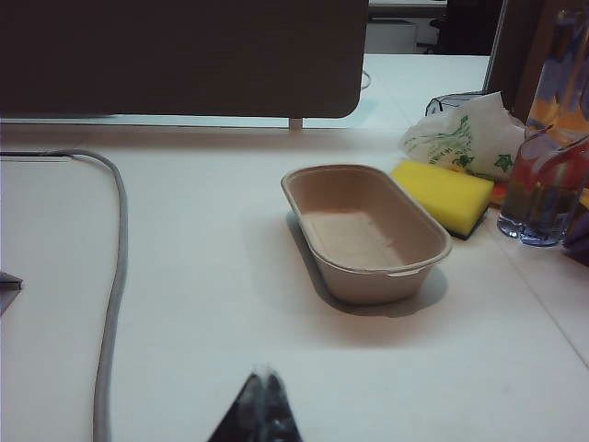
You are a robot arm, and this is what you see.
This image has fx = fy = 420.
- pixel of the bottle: <552, 157>
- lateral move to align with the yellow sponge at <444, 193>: 5.8 inches right
